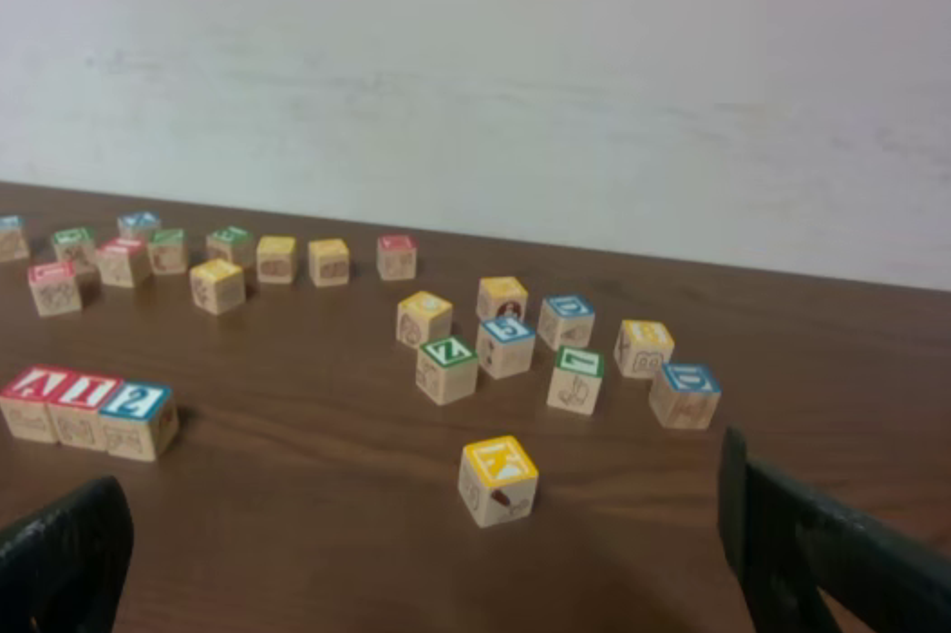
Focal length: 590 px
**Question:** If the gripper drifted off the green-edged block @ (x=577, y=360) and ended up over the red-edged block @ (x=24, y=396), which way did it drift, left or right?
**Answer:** left

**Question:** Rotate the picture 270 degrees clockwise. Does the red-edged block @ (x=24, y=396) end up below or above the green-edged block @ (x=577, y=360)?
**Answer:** below

